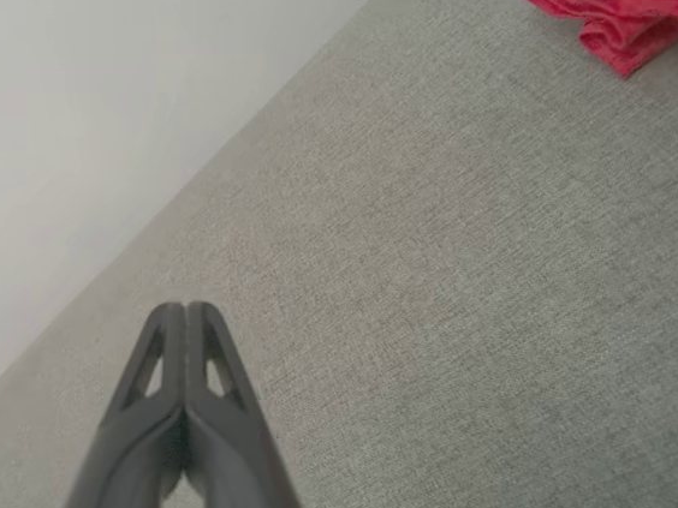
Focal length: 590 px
Tell me which of the spot at pixel (48, 249) and the spot at pixel (582, 49) sits nearer to the lens. Answer: The spot at pixel (582, 49)
Find the distance between the spot at pixel (458, 366) and the camera. Answer: 0.206 m
Estimate the camera's range to the spot at pixel (549, 78). Answer: 0.248 m
Compare the depth of the spot at pixel (561, 483) and the spot at pixel (237, 246); which is closer to the camera? Answer: The spot at pixel (561, 483)
